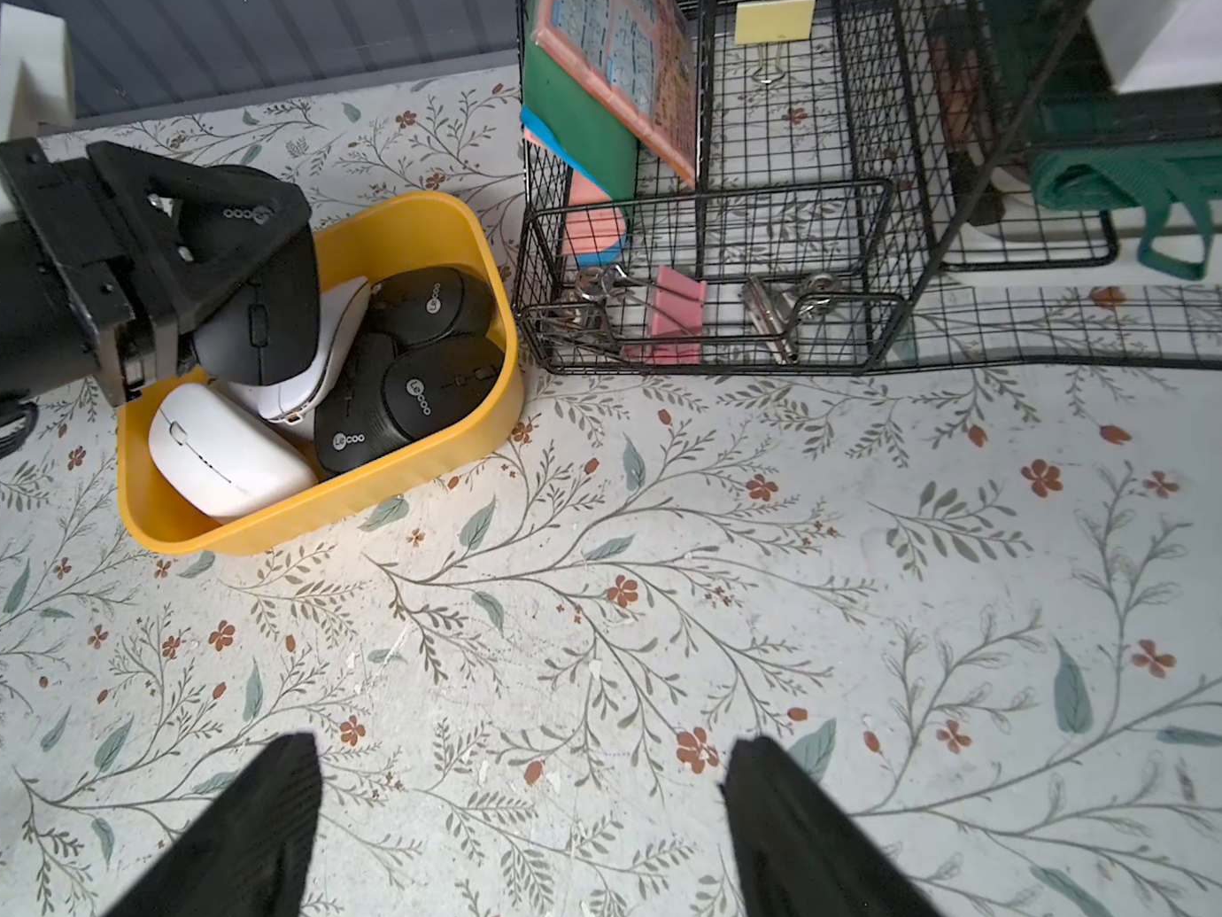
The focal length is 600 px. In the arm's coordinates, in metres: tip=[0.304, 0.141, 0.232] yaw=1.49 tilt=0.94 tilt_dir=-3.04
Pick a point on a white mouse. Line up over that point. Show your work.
White mouse: at (226, 462)
Spot straight below the gripper: (640, 747)
Offset right in the image ~ -0.226 m
Offset up in the image ~ 0.138 m
Image right, in the arm's axes = (cos(yaw), sin(yaw)) = (cos(1.49), sin(1.49)) = (0.081, 0.997)
Image up, in the arm's axes = (-sin(yaw), cos(yaw)) = (-0.997, 0.081)
Move = offset right * image right + offset up * image up = -0.226 * (0.081, 0.997) + 0.138 * (-0.997, 0.081) = (-0.156, -0.214) m
New position = tip + move = (0.304, 0.141) + (-0.156, -0.214) = (0.148, -0.073) m
Distance to move = sqrt((-0.156)**2 + (-0.214)**2) = 0.265 m
Lined up before moving (within 0.02 m)? 0.265 >= 0.02, so no
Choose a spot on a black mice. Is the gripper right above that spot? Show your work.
Black mice: at (426, 302)
Spot straight below the gripper: (640, 747)
Offset right in the image ~ -0.116 m
Offset up in the image ~ 0.238 m
Image right, in the arm's axes = (cos(yaw), sin(yaw)) = (cos(1.49), sin(1.49)) = (0.081, 0.997)
Image up, in the arm's axes = (-sin(yaw), cos(yaw)) = (-0.997, 0.081)
Move = offset right * image right + offset up * image up = -0.116 * (0.081, 0.997) + 0.238 * (-0.997, 0.081) = (-0.247, -0.096) m
New position = tip + move = (0.304, 0.141) + (-0.247, -0.096) = (0.057, 0.045) m
Distance to move = sqrt((-0.247)**2 + (-0.096)**2) = 0.265 m
Lined up (within 0.02 m)? 0.265 >= 0.02, so no
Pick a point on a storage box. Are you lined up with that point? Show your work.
Storage box: at (421, 229)
Spot straight below the gripper: (640, 747)
Offset right in the image ~ -0.117 m
Offset up in the image ~ 0.281 m
Image right, in the arm's axes = (cos(yaw), sin(yaw)) = (cos(1.49), sin(1.49)) = (0.081, 0.997)
Image up, in the arm's axes = (-sin(yaw), cos(yaw)) = (-0.997, 0.081)
Move = offset right * image right + offset up * image up = -0.117 * (0.081, 0.997) + 0.281 * (-0.997, 0.081) = (-0.290, -0.094) m
New position = tip + move = (0.304, 0.141) + (-0.290, -0.094) = (0.014, 0.047) m
Distance to move = sqrt((-0.290)**2 + (-0.094)**2) = 0.305 m
Lined up (within 0.02 m)? 0.305 >= 0.02, so no
